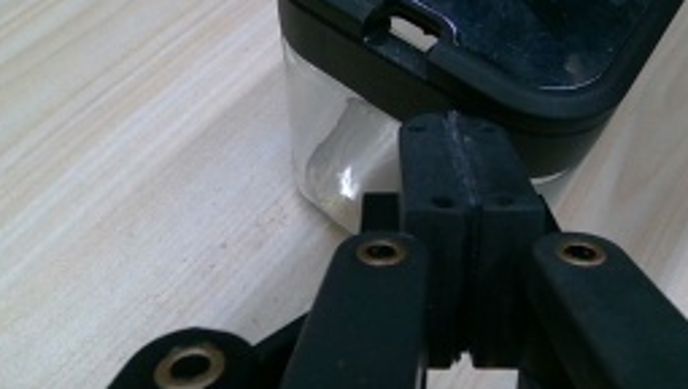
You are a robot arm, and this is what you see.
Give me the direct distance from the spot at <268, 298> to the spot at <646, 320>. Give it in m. About 0.12 m, straight-line.
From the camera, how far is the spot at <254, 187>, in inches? Roughly 7 in.
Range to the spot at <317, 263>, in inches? Looks like 7 in.
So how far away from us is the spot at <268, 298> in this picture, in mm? About 169 mm from the camera.
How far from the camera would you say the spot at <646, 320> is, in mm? About 61 mm.
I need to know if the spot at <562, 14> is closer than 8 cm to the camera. No.
